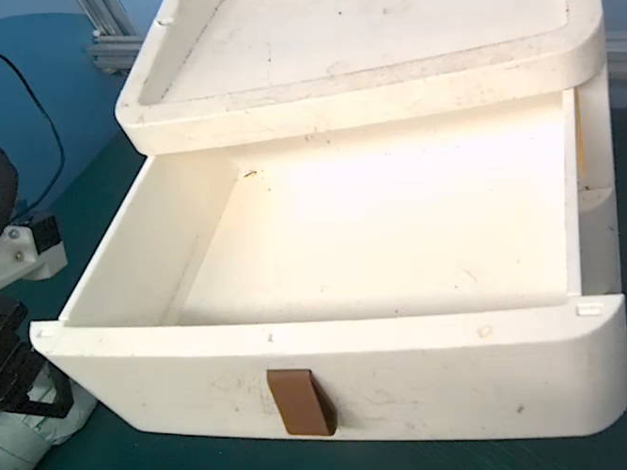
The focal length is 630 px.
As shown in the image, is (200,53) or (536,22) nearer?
(536,22)

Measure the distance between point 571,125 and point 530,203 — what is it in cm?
5.9

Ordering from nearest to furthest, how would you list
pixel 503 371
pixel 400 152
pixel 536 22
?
pixel 503 371 → pixel 536 22 → pixel 400 152

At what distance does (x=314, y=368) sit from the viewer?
0.274 m

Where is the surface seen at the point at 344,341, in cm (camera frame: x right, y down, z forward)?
(1.5, 4.1, 26.4)

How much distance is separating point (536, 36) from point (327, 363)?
7.40 inches

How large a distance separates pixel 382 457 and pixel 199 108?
264 mm

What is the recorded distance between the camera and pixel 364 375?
0.269 m

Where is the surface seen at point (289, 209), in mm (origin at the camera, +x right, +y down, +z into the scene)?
(-11, -16, 417)

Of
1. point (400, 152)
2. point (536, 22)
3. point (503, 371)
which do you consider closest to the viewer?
point (503, 371)

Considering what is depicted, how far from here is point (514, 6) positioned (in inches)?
13.72

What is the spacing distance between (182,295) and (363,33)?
0.186 meters

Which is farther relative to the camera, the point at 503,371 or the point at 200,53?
the point at 200,53

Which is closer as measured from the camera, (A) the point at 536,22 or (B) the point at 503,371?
(B) the point at 503,371

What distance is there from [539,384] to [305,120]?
0.594 ft

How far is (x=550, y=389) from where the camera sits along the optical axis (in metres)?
0.247

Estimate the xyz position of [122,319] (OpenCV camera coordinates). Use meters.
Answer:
(-0.099, 0.043, 0.365)

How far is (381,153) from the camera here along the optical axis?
0.415m

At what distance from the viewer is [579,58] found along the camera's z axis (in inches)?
11.54

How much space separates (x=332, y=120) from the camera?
1.128 ft

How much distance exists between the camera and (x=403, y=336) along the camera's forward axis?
25.4 centimetres

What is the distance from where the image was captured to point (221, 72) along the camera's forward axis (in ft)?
1.365

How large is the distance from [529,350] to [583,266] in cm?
6.1
